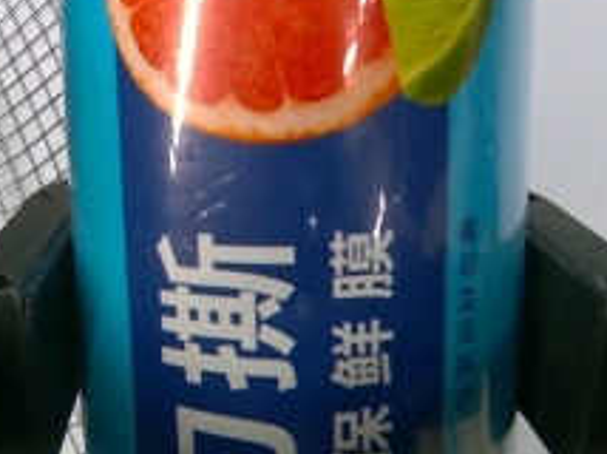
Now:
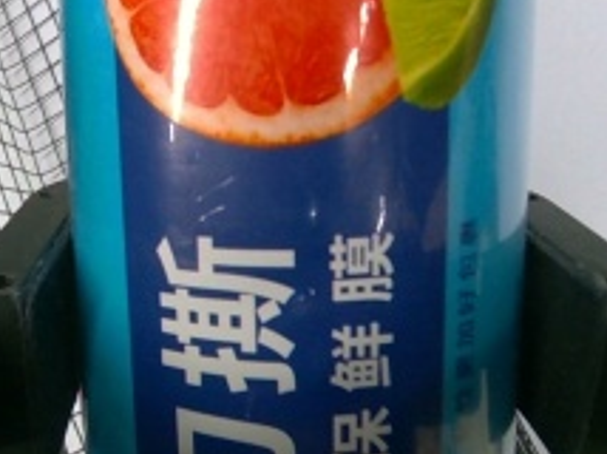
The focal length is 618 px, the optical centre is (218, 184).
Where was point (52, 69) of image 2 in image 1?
[21, 130]
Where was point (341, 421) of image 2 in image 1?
moved
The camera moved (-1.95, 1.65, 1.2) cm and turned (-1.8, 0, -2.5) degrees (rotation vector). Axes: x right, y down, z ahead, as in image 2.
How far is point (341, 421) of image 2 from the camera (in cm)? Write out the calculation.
Match in image 1: it moved, so can't triangulate
Estimated depth ≈ 6.4 cm
